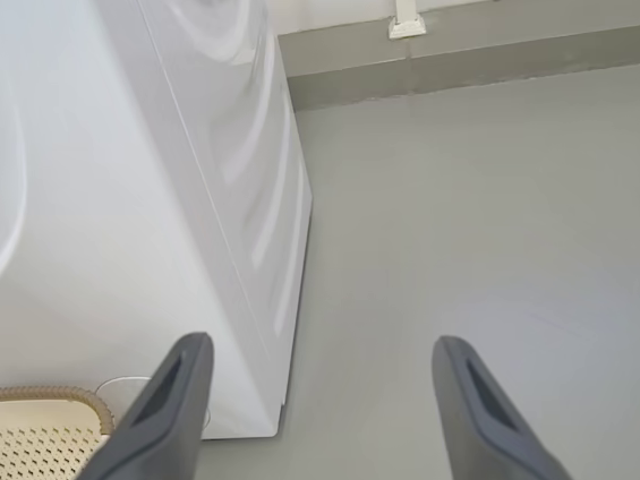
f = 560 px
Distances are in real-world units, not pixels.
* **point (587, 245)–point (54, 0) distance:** 61.0cm
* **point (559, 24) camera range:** 102.8cm
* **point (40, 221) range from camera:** 37.0cm
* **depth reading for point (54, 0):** 27.9cm
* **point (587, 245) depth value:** 67.4cm
